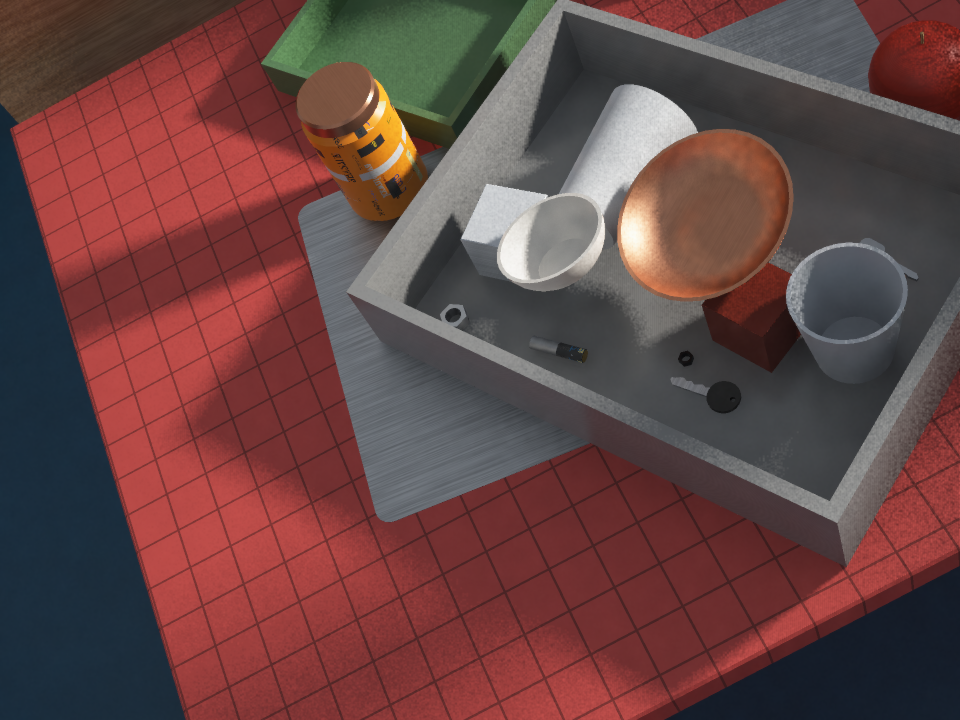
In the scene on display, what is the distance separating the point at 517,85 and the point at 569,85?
0.078m

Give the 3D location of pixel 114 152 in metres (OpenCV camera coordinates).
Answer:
(-0.334, -0.190, 1.326)

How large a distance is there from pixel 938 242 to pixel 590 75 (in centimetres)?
32.7

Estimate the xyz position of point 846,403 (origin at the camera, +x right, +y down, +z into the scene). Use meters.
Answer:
(0.251, 0.030, 0.995)

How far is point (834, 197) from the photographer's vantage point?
1078 mm

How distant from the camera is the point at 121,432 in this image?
46.00 inches

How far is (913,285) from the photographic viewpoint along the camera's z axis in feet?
3.359

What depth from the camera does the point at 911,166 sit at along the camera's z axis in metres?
1.053

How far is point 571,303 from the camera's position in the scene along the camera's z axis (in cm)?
110.0

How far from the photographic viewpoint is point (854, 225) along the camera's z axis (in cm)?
106.1

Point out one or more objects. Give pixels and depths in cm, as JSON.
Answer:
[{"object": "battery", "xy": [558, 349], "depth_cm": 107.1}, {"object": "jar", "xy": [360, 140], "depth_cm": 110.2}]

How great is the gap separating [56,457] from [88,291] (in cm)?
82.1

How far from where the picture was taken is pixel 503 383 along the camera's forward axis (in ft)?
3.413

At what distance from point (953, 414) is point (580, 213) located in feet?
0.969

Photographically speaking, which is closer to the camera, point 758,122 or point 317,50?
point 758,122

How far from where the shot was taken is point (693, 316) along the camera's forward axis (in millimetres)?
1063

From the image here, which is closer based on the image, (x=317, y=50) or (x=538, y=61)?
(x=538, y=61)

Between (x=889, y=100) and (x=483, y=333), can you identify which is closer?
(x=889, y=100)
